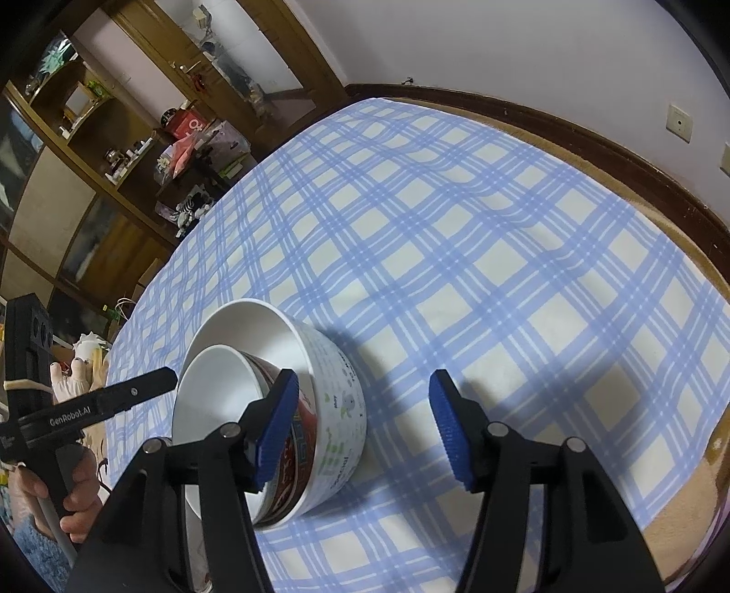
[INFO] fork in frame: 0
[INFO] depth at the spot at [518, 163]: 8.4 inches
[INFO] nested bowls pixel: [305, 437]
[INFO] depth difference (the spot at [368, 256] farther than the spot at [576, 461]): 6.8 inches
